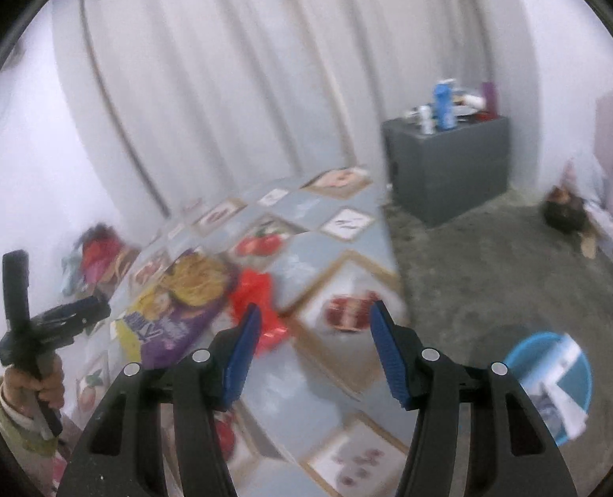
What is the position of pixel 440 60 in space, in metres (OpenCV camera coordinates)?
(0.600, -0.876, 0.739)

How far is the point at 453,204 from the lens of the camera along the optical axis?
856 millimetres

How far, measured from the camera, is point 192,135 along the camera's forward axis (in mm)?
1042

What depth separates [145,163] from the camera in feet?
3.67

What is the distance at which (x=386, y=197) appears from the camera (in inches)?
43.52

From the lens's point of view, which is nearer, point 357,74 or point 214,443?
point 214,443

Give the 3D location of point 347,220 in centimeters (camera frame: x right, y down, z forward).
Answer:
(4.9, -3.4, 29.4)

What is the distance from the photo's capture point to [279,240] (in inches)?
12.05

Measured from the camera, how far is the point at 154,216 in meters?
1.27

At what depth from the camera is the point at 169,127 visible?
1.00m

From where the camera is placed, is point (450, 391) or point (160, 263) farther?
point (160, 263)

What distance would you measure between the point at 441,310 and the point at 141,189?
1581 millimetres

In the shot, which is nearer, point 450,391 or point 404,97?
point 450,391

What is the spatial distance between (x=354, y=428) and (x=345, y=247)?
179 mm

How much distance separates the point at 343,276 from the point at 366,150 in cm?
91.5

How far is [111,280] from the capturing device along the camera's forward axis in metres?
0.96

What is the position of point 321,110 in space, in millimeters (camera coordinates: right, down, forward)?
(59, -590, 919)

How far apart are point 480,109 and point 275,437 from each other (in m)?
1.14

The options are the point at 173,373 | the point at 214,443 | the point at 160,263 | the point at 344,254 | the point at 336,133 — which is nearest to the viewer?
the point at 214,443

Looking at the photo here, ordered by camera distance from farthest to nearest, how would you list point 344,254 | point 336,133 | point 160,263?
point 336,133
point 160,263
point 344,254

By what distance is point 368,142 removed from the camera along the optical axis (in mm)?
965

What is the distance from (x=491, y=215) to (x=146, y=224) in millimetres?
1761

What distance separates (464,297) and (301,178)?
58.1 centimetres
